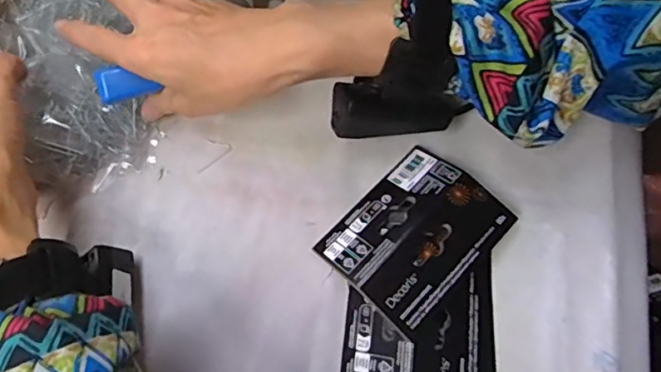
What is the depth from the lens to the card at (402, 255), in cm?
32.4
